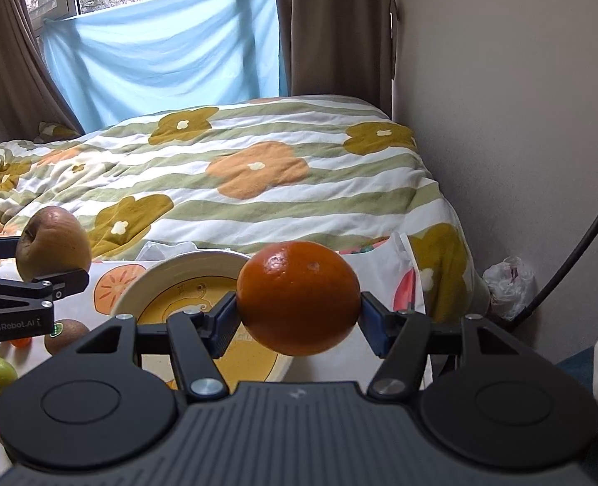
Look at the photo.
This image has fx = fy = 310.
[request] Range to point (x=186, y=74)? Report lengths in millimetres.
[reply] 1316 millimetres, roughly.
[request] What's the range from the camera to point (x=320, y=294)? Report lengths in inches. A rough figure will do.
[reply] About 5 inches from the camera.
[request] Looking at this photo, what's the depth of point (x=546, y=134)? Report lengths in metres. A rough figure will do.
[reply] I'd estimate 0.48 metres.
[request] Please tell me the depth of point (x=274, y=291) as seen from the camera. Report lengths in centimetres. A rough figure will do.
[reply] I'd estimate 12 centimetres.
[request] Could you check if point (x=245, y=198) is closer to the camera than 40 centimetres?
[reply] no
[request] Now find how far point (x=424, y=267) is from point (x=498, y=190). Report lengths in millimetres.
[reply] roughly 381 millimetres
